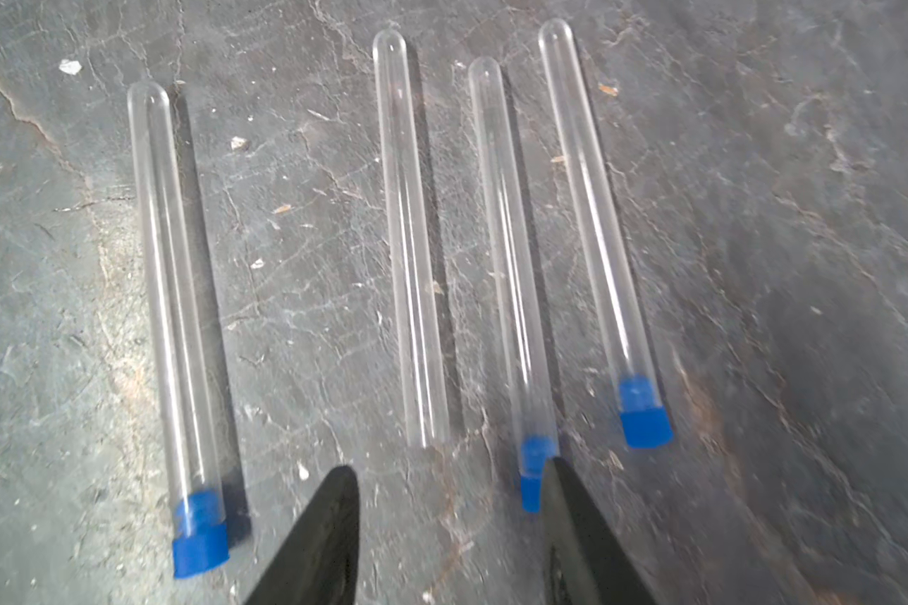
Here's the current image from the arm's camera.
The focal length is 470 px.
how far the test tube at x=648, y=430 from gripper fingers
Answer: Roughly 10.3 cm.
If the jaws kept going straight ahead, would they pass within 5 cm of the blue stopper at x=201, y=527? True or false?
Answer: False.
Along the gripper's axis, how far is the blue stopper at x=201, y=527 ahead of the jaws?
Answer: Roughly 3.3 cm.
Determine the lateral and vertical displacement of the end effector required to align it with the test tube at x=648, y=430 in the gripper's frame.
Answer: 7.2 cm right / 4.4 cm down.
